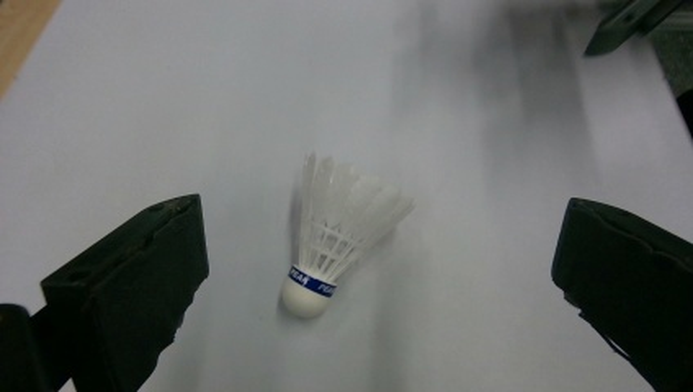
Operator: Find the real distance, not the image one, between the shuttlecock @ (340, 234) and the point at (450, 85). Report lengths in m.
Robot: 0.151 metres
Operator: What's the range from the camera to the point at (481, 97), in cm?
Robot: 24.9 centimetres
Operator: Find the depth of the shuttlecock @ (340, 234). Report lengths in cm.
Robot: 17.1 centimetres
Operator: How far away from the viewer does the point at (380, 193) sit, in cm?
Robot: 16.9 centimetres
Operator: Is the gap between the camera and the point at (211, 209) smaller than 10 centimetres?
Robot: no
